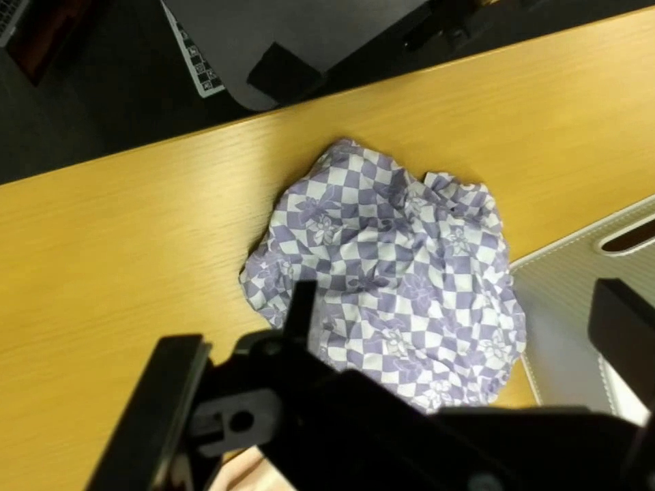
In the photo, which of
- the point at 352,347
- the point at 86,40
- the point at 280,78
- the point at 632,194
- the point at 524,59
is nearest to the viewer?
the point at 280,78

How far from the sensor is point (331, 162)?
0.41 m

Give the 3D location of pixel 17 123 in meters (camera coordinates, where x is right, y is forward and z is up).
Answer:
(-0.679, 1.163, 0.268)

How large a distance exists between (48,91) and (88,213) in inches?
34.03

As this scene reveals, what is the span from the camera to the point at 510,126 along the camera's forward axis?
45.5 cm

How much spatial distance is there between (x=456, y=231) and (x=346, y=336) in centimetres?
12.0

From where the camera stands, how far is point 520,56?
436mm

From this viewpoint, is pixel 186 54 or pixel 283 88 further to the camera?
pixel 186 54

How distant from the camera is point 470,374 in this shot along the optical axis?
41.6 centimetres

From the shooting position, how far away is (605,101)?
0.46 m

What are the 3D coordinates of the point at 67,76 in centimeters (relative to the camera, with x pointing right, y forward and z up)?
(-56.3, 114.2, 37.0)

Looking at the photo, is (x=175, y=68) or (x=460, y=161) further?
(x=175, y=68)

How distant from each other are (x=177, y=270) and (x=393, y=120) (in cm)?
23.8

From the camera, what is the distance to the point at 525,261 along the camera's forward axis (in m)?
0.49

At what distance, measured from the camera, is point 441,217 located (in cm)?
39.5

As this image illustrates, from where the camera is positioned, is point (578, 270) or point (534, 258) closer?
point (578, 270)

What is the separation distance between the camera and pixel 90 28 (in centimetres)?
112.0

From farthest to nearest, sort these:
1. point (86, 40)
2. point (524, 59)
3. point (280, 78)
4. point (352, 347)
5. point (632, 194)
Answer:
point (86, 40)
point (632, 194)
point (524, 59)
point (352, 347)
point (280, 78)

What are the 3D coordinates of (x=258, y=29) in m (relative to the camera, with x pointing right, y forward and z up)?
(-0.035, 0.260, 0.110)

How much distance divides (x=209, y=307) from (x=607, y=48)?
440 mm

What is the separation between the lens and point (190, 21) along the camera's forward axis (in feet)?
0.84

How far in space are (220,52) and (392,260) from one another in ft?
0.63

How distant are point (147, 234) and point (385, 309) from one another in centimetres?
22.6
